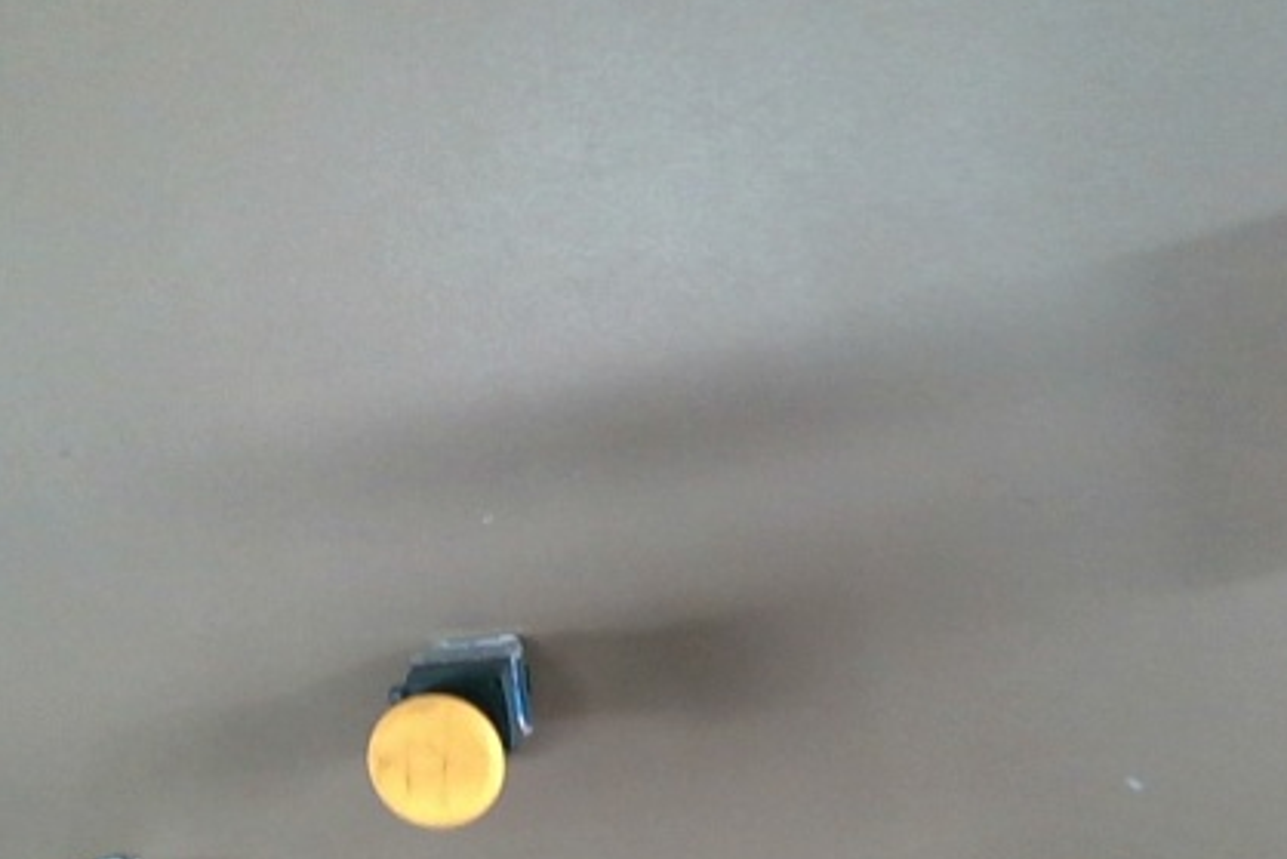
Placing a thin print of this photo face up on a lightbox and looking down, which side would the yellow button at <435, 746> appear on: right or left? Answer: Left
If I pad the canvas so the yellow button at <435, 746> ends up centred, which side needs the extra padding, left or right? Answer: Left
